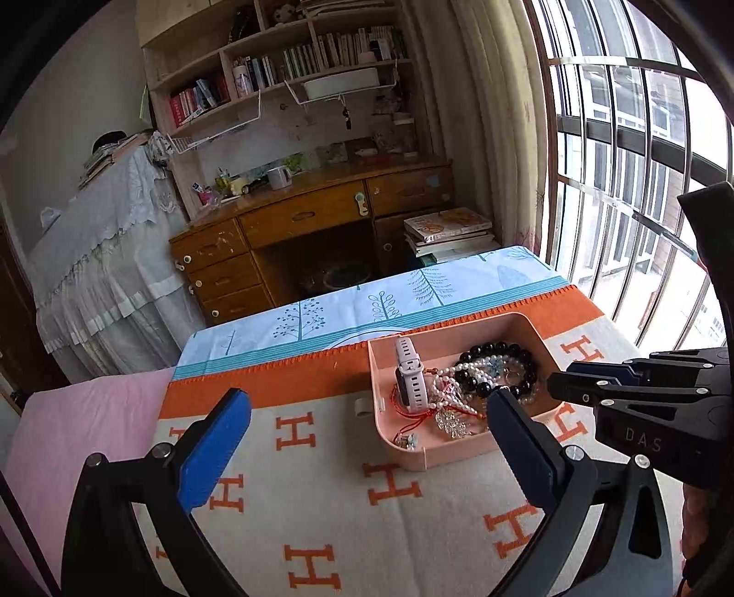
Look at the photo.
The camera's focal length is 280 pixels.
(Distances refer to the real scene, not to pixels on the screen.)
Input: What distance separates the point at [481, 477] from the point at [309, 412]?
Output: I'd say 0.193m.
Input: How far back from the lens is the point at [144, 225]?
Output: Roughly 0.921m.
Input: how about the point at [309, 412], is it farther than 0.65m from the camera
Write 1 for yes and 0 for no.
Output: 0
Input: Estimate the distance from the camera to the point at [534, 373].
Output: About 0.248m from the camera.
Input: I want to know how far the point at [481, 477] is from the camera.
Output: I'd say 0.200m.
